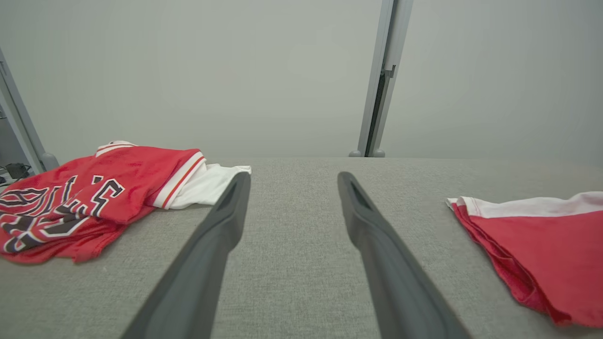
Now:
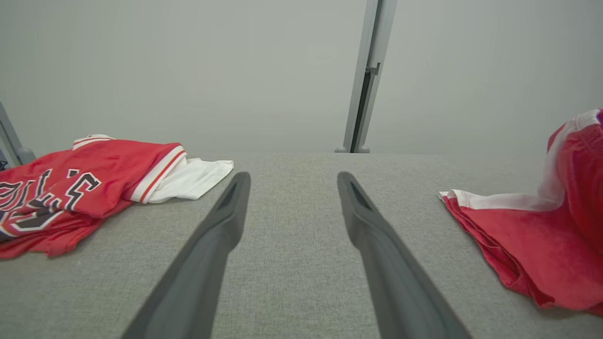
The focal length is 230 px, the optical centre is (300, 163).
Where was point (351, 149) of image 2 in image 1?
[366, 153]
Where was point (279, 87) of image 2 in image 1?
[293, 92]
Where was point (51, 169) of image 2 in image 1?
[76, 175]
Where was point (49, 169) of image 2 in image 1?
[74, 176]
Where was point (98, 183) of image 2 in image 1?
[122, 190]
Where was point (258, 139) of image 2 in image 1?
[272, 143]
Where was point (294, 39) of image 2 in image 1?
[308, 44]
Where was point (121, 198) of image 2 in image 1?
[144, 204]
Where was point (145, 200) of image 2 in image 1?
[167, 206]
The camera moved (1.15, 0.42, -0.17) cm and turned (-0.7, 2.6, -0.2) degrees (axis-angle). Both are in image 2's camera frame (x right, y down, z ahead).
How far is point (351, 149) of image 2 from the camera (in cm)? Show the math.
Match in image 1: (366, 153)
Lens distortion: small
Corrected for the turn = (366, 153) rotated by (0.7, -2.6, 0.2) degrees = (355, 151)
Disparity in x = 355 - 351 = 4 px, too small to triangulate
Depth by eye ≈ 80.9 cm
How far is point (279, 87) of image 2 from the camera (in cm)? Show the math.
Match in image 1: (293, 92)
Lens distortion: small
Corrected for the turn = (293, 92) rotated by (0.7, -2.6, 0.2) degrees = (283, 89)
Disparity in x = 283 - 279 = 4 px, too small to triangulate
Depth by eye ≈ 65.1 cm
